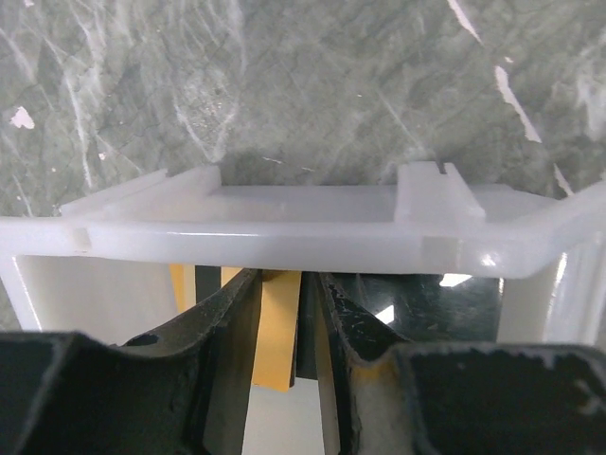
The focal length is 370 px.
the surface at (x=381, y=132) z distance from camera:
14.4 centimeters
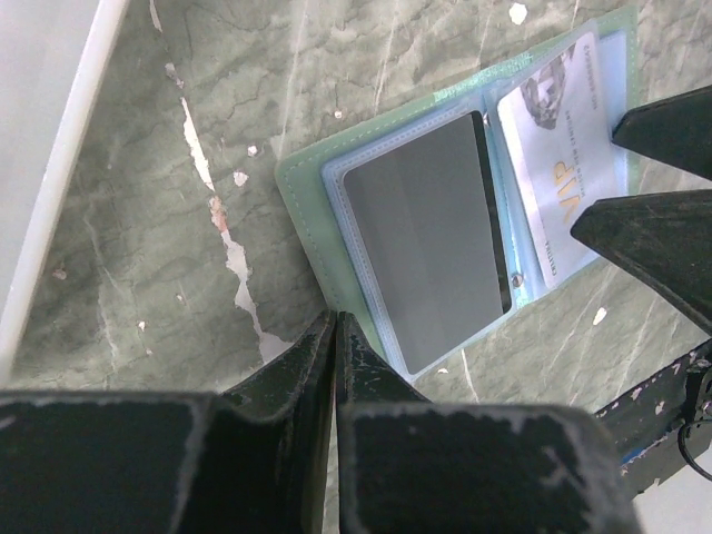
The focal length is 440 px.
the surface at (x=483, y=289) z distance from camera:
17.2 centimeters
